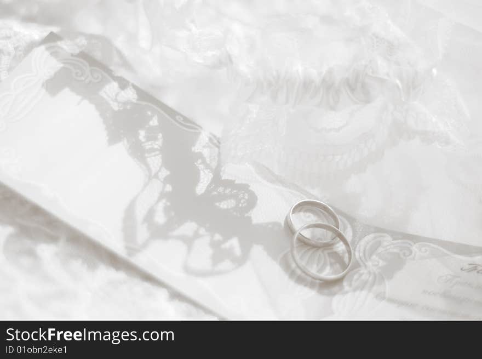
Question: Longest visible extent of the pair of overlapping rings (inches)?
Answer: 1.1 inches.

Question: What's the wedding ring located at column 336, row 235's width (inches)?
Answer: 0.8 inches.

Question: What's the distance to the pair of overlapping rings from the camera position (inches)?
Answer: 9.9 inches.

